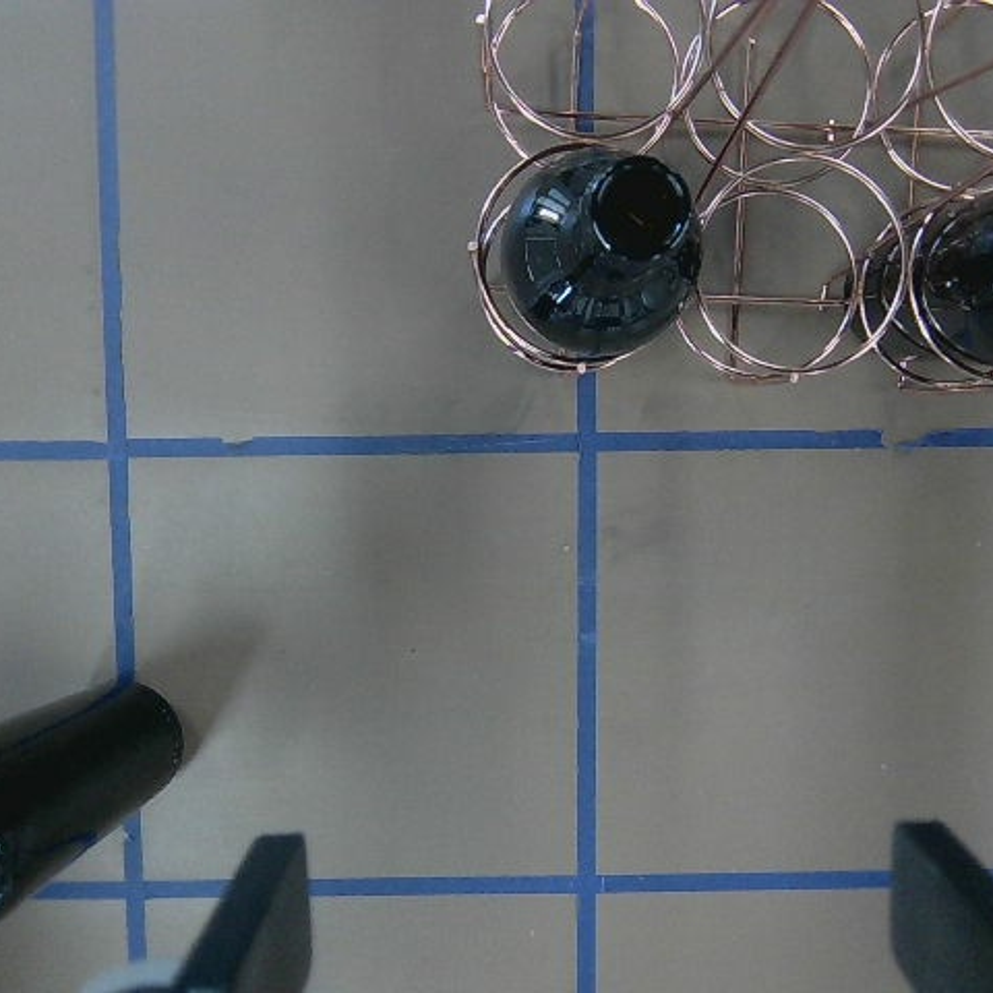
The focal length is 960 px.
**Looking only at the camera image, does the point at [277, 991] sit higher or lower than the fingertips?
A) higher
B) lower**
B) lower

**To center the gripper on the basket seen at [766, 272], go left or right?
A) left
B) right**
B) right

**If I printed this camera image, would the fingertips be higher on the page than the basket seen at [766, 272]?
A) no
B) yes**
A) no

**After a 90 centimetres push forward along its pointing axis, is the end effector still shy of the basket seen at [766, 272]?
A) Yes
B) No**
B) No

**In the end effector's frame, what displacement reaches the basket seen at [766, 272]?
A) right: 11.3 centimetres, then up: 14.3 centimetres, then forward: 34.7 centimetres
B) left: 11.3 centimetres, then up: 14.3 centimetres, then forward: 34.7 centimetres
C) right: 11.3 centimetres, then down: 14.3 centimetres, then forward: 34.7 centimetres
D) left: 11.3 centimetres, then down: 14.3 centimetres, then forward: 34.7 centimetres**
A) right: 11.3 centimetres, then up: 14.3 centimetres, then forward: 34.7 centimetres

